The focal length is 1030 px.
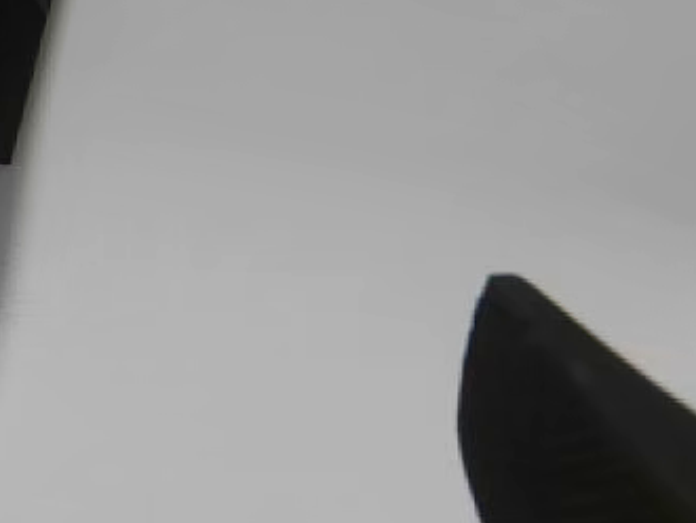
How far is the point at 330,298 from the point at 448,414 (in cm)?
5.9

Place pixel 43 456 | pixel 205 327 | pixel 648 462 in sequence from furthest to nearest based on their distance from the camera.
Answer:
pixel 205 327, pixel 43 456, pixel 648 462

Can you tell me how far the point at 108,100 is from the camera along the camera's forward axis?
0.42 m

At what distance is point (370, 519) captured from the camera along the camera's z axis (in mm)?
361

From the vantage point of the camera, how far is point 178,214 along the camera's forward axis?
40.2cm

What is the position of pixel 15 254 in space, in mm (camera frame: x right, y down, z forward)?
(-124, -2, 379)

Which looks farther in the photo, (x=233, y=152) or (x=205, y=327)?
(x=233, y=152)

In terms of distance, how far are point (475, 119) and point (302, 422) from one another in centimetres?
16.2

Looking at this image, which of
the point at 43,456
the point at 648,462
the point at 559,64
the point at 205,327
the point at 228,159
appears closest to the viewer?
the point at 648,462

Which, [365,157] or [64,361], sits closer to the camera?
[64,361]

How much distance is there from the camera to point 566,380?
0.10 metres

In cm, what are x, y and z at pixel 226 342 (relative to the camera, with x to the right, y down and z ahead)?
(-4.4, 3.0, 38.0)

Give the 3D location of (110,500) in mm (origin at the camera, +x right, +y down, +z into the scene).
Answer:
(-78, 78, 344)

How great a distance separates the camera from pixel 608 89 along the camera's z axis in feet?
1.58

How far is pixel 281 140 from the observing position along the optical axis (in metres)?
0.43

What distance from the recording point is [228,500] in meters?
0.35

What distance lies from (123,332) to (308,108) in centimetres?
13.1

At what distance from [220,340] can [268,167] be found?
80mm

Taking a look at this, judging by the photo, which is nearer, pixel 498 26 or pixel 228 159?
pixel 228 159

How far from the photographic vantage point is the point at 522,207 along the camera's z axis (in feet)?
1.44

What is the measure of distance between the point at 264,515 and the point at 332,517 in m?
0.02

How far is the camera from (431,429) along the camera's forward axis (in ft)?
1.25
